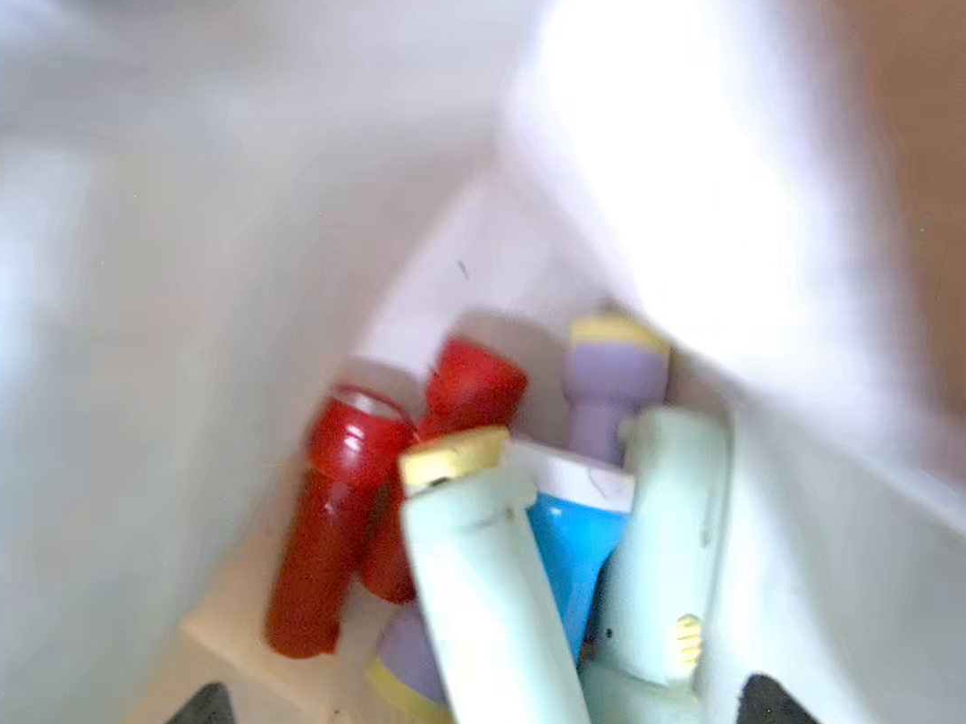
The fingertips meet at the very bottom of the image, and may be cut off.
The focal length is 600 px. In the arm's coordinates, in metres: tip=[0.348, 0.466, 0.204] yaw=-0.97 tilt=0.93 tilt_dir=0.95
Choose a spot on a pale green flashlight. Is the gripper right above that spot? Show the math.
Pale green flashlight: pixel (486, 610)
Spot straight below the gripper: (632, 678)
Error right in the picture ≈ -0.027 m
Error up in the picture ≈ 0.017 m
Picture right, in the arm's axes = (cos(yaw), sin(yaw)) = (cos(-0.97), sin(-0.97)) = (0.565, -0.825)
Picture up, in the arm's axes = (-sin(yaw), cos(yaw)) = (0.825, 0.565)
Move = error right * picture right + error up * picture up = -0.027 * (0.565, -0.825) + 0.017 * (0.825, 0.565) = (-0.001, 0.032) m
New position = tip + move = (0.348, 0.466) + (-0.001, 0.032) = (0.347, 0.498) m
Distance to move = sqrt((-0.001)^2 + 0.032^2) = 0.032 m
Lined up (within 0.02 m)? 0.032 >= 0.02, so no
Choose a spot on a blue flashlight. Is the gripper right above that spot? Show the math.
Blue flashlight: pixel (569, 553)
Spot straight below the gripper: (632, 678)
Error right in the picture ≈ -0.011 m
Error up in the picture ≈ 0.034 m
Picture right, in the arm's axes = (cos(yaw), sin(yaw)) = (cos(-0.97), sin(-0.97)) = (0.565, -0.825)
Picture up, in the arm's axes = (-sin(yaw), cos(yaw)) = (0.825, 0.565)
Move = error right * picture right + error up * picture up = -0.011 * (0.565, -0.825) + 0.034 * (0.825, 0.565) = (0.022, 0.028) m
New position = tip + move = (0.348, 0.466) + (0.022, 0.028) = (0.370, 0.494) m
Distance to move = sqrt(0.022^2 + 0.028^2) = 0.036 m
Lined up (within 0.02 m)? 0.036 >= 0.02, so no
